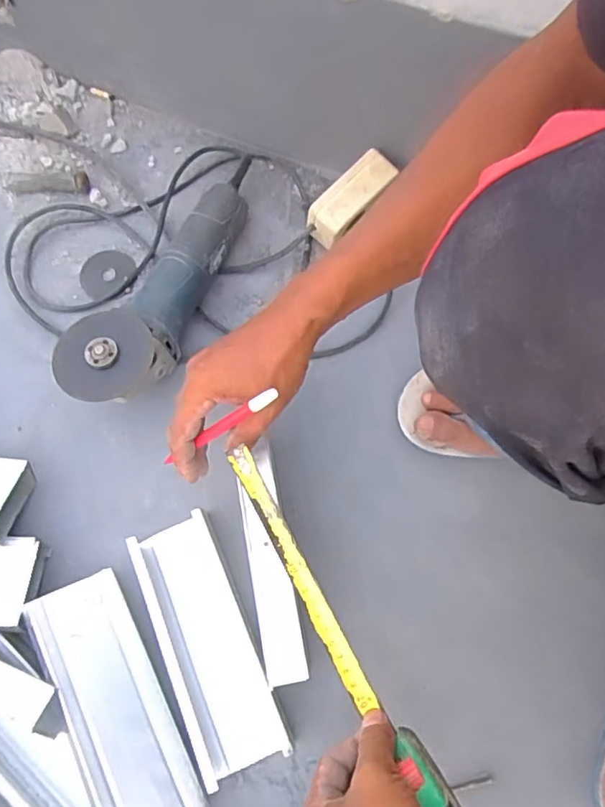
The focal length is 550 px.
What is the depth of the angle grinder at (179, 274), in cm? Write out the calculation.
Edges: (61, 388), (247, 204)
Real size ≈ 27.6 cm
Size in pixels = sqrt((247 - 61)^2 + (388 - 204)^2) = 262 px
Depth = focal length * real size / size in pixels = 550 * 27.6 / 262 = 57.9 cm
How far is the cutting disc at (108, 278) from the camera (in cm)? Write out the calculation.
Edges: (87, 295), (130, 256)
Real size ≈ 6.7 cm
Size in pixels = sqrt((130 - 87)^2 + (295 - 256)^2) = 58 px
Depth = focal length * real size / size in pixels = 550 * 6.7 / 58 = 63.5 cm
